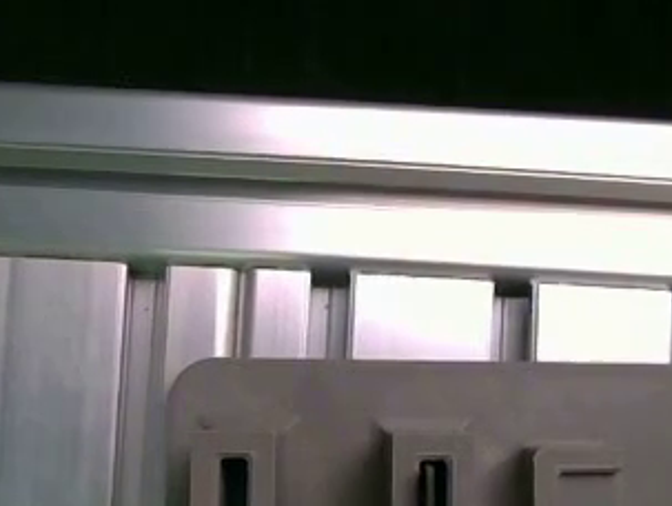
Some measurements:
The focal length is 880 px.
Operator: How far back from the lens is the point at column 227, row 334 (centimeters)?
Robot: approx. 19 centimeters
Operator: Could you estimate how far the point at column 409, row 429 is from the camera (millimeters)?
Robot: approx. 163 millimeters
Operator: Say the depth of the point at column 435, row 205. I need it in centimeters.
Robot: approx. 19 centimeters
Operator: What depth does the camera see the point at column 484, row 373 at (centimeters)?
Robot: approx. 18 centimeters
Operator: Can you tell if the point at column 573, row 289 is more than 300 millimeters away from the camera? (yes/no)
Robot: no
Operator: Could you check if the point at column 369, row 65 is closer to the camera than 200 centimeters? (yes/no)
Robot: yes
